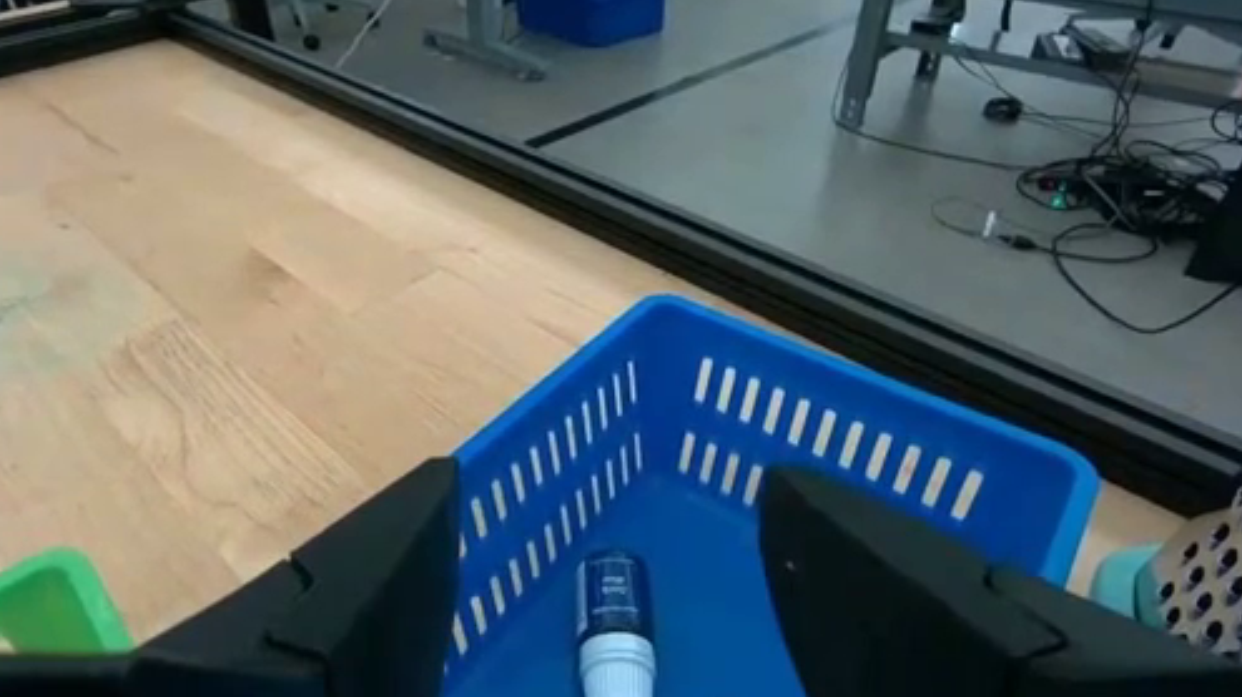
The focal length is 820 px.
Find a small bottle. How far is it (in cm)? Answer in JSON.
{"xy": [610, 575], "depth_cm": 19.8}
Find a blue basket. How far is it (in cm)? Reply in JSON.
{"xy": [621, 460], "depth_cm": 23.2}
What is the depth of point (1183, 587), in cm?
16.8
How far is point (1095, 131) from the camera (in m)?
2.49
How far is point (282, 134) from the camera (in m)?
0.47
